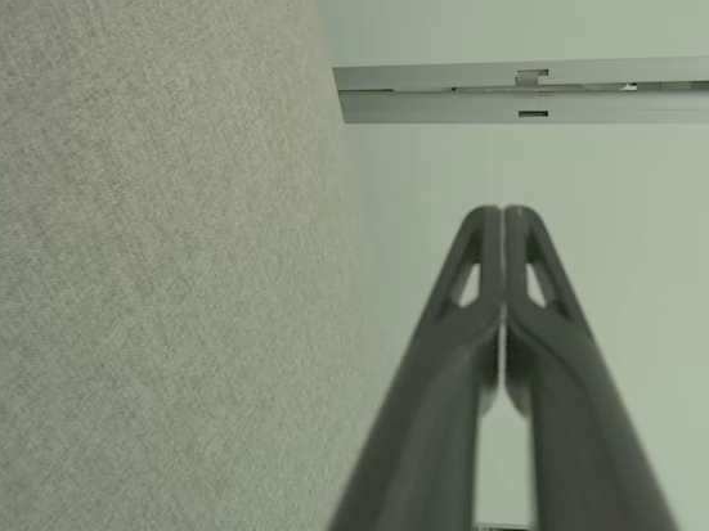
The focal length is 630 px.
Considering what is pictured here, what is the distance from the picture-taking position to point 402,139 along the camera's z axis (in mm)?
752

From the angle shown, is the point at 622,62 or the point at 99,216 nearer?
the point at 99,216

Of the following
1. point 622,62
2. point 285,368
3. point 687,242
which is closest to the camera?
point 285,368

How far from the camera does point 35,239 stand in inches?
7.50

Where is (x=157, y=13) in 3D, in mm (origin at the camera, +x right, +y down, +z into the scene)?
(-69, -90, 231)

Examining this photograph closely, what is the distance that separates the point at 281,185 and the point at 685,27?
0.52m

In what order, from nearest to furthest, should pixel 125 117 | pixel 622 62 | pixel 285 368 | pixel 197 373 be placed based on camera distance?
pixel 125 117, pixel 197 373, pixel 285 368, pixel 622 62

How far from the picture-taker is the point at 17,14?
0.588ft

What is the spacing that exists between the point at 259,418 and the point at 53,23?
18.8 centimetres

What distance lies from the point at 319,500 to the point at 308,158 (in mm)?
194

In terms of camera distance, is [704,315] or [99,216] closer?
[99,216]

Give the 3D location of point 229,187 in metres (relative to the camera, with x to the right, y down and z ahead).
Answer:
(-0.052, -0.034, 0.281)

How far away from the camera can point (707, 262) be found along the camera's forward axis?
77.6 centimetres

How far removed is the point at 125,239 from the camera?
0.22 meters

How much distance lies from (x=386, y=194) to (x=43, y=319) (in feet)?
2.08

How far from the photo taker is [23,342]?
190 millimetres

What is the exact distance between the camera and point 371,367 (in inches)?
18.52

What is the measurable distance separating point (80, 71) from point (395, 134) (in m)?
0.57

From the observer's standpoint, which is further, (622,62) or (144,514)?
(622,62)

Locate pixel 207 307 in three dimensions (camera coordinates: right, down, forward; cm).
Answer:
(-5.6, 1.6, 26.9)

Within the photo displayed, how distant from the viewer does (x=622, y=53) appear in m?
0.62

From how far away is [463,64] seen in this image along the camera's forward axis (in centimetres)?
67.1

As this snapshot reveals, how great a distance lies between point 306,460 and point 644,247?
1.966ft
